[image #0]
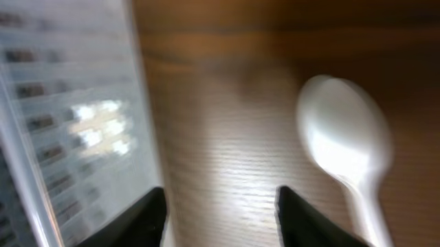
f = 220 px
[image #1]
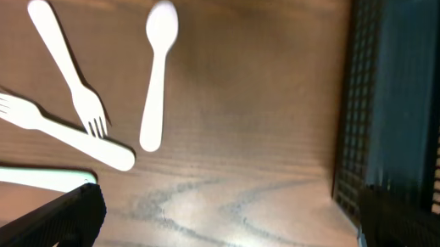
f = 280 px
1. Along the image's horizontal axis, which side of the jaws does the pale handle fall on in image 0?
right
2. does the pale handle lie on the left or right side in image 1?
left
